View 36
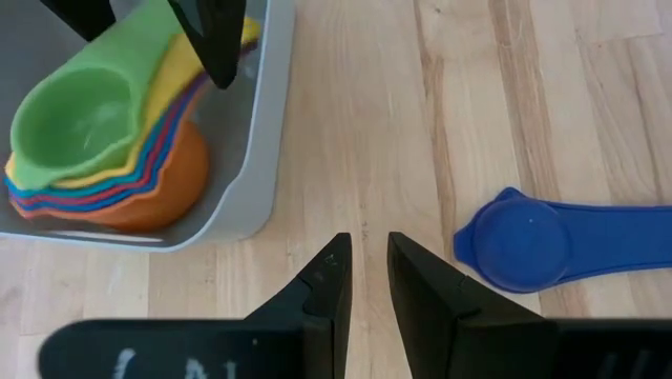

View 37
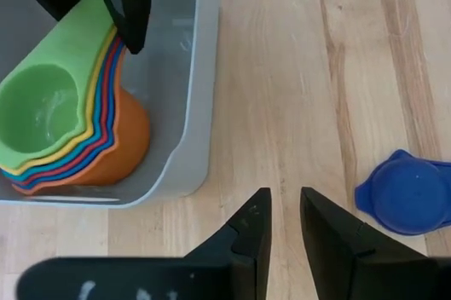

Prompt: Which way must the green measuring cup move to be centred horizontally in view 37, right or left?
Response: right

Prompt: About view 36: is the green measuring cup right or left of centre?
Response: left

